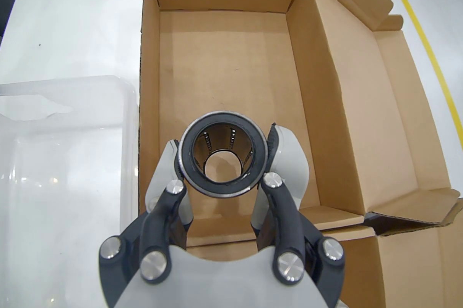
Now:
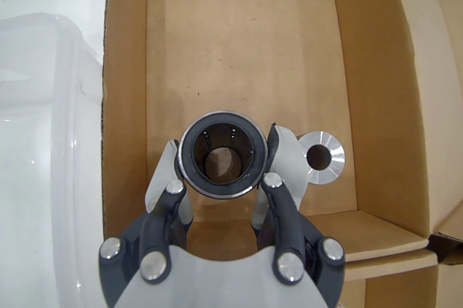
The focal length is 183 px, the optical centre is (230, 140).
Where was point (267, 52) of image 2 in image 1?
[247, 92]
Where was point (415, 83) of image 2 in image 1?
[342, 111]
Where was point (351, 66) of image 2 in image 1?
[307, 101]
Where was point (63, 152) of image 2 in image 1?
[125, 157]
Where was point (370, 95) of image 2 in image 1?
[319, 120]
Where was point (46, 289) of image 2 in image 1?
[65, 289]
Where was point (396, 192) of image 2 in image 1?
[341, 187]
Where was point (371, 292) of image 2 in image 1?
hidden
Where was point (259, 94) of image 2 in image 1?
hidden
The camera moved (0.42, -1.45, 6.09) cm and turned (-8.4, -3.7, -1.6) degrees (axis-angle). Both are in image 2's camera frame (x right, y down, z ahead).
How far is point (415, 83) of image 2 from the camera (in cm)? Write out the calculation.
Match in image 1: (342, 111)
Lens distortion: too large to triangulate
Estimated depth ≈ 12.0 cm
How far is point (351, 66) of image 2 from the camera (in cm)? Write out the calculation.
Match in image 1: (307, 101)
Lens distortion: too large to triangulate
Estimated depth ≈ 17.5 cm
